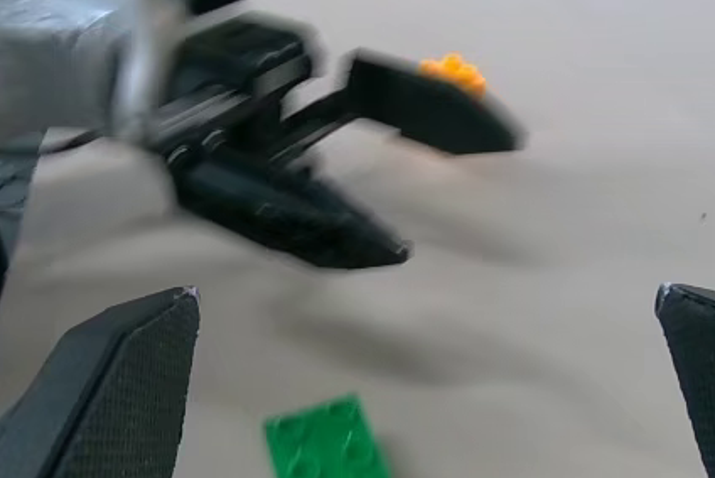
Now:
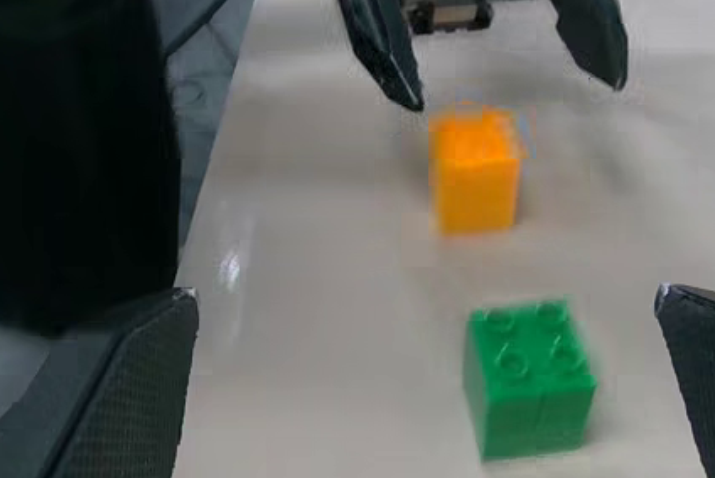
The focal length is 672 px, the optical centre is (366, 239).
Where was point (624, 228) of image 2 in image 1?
[420, 303]
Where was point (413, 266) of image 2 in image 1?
[222, 371]
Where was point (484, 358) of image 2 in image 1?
[279, 469]
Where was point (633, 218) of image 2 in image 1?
[427, 292]
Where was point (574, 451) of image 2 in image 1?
out of view
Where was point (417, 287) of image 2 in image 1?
[226, 394]
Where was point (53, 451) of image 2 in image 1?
on the gripper
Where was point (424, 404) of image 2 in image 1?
out of view
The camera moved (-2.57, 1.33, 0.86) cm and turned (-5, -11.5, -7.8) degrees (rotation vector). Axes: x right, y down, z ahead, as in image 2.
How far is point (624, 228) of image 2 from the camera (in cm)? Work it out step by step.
In image 1: (420, 303)
Lens distortion: small
With the camera's turn undone = (420, 303) rotated by (5, 11.5, 7.8) degrees = (553, 262)
Shift in x = 553 - 624 = -71 px
Pixels from centre = 553 - 366 = 187 px
Depth = (focal length * move right - pixels from centre * move ahead) / shift = (672 * (-2.57) - 187 * 0.86) / (-71) = (-1727.04 - 160.82) / (-71) = -1887.86 / (-71) = 26.6 cm
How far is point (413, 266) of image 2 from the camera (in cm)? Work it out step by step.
In image 1: (222, 371)
Lens distortion: small
With the camera's turn undone = (222, 371) rotated by (5, 11.5, 7.8) degrees = (348, 298)
Shift in x = 348 - 413 = -65 px
Pixels from centre = 348 - 366 = -18 px
Depth = (focal length * move right - pixels from centre * move ahead) / shift = (672 * (-2.57) - (-18) * 0.86) / (-65) = (-1727.04 - (-15.48)) / (-65) = -1711.56 / (-65) = 26.3 cm
